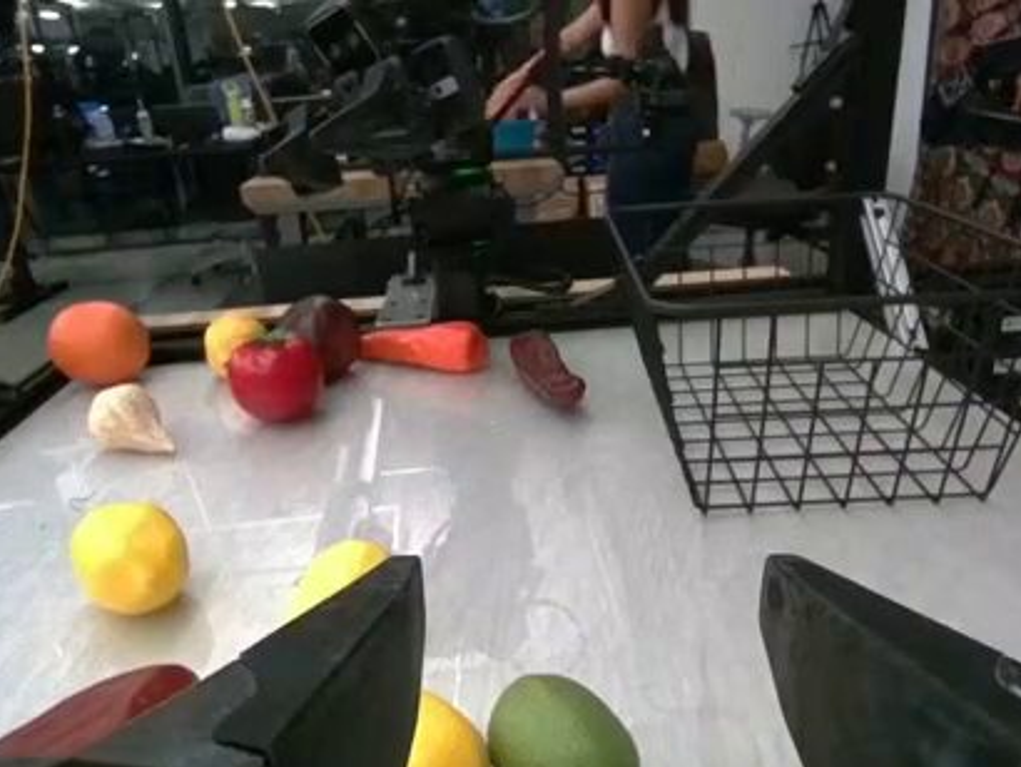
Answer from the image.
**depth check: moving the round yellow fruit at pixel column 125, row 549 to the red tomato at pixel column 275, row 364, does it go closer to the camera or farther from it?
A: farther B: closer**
A

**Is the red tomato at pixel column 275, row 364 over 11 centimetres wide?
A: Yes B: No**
B

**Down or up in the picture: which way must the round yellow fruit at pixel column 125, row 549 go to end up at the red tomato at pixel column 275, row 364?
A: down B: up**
B

